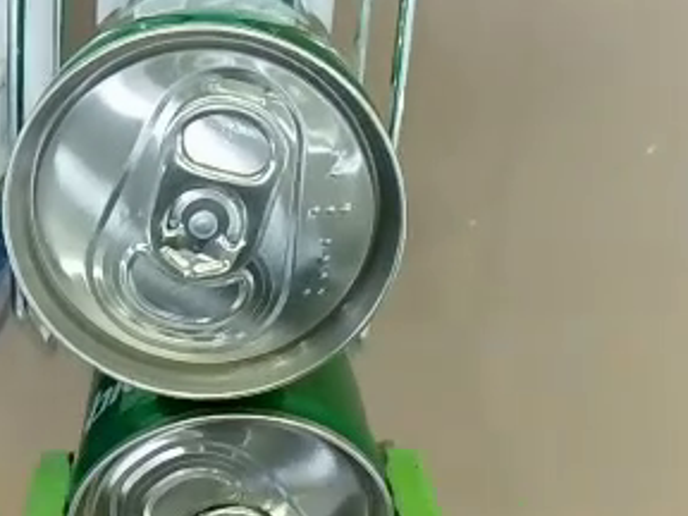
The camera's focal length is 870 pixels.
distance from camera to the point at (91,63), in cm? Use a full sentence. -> From the viewpoint of this photo, the point at (91,63) is 9.9cm away.
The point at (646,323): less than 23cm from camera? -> nope
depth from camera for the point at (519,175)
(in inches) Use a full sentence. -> The point at (519,175) lies at roughly 10.4in from the camera.
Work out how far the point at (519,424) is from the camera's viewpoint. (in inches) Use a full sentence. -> From the lens, the point at (519,424) is about 12.1in away.
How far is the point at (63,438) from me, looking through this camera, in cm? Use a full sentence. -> The point at (63,438) is at a depth of 28.8cm.
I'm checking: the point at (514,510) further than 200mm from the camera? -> yep
